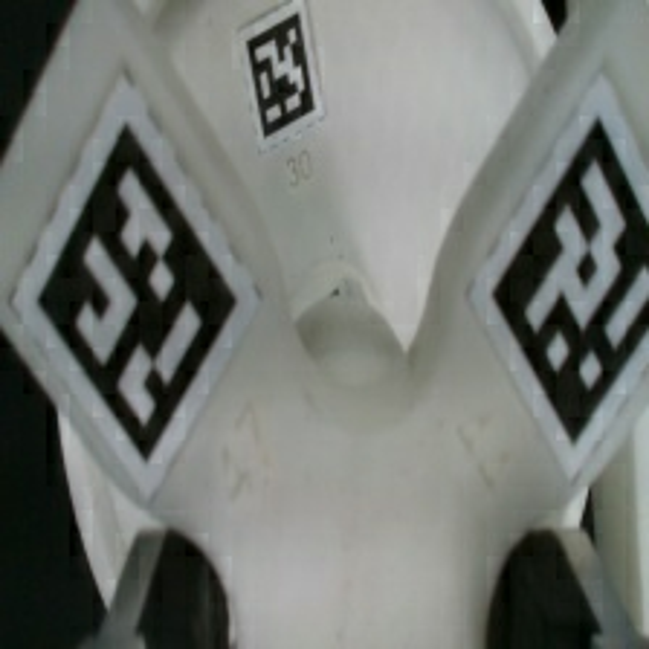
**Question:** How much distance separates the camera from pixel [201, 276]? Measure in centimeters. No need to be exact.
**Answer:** ~6 cm.

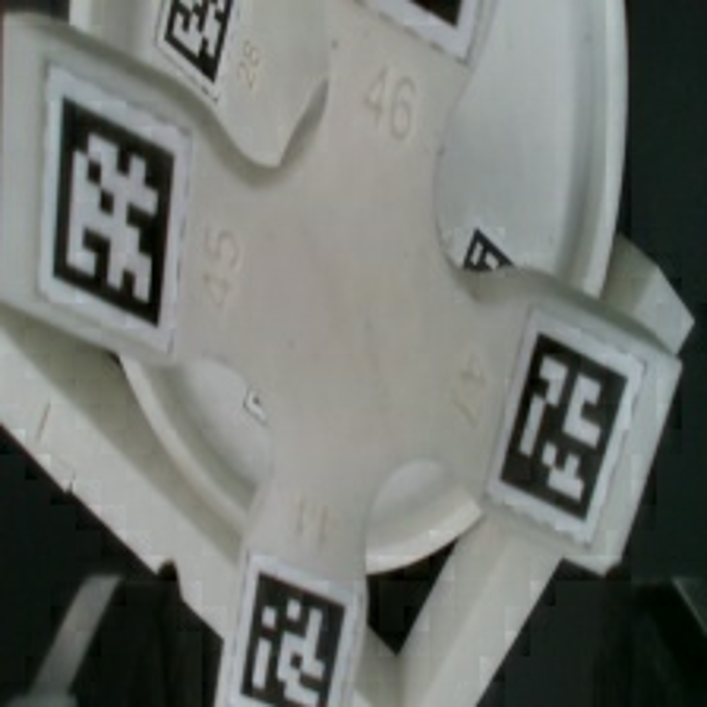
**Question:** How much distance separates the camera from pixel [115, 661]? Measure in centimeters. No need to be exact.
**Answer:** ~7 cm.

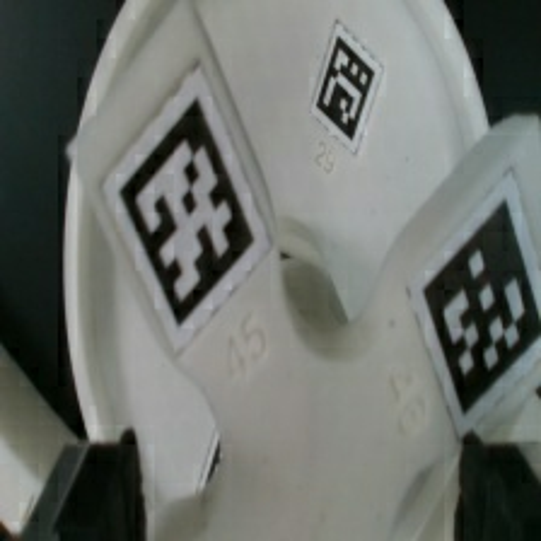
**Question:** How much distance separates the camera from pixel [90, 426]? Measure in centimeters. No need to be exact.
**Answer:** ~18 cm.

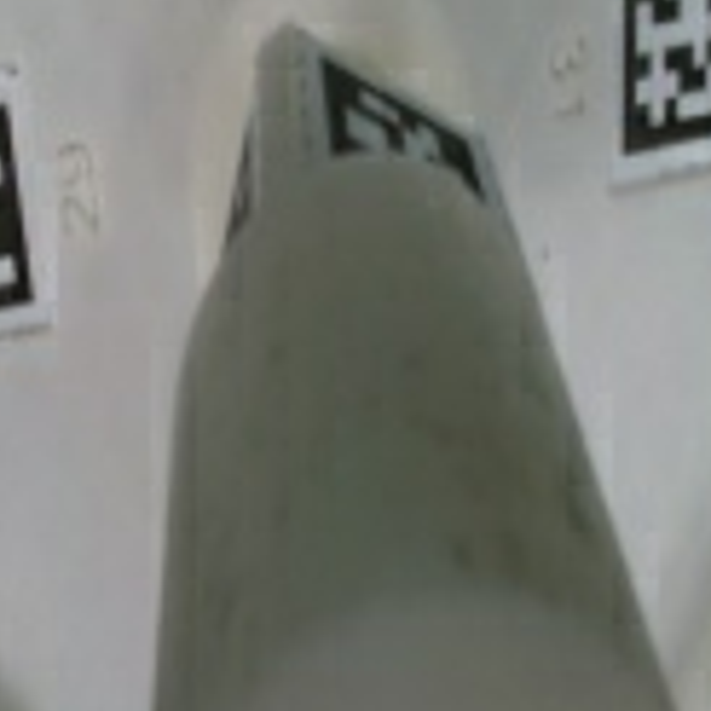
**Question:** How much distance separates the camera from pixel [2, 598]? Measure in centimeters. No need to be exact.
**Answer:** ~17 cm.

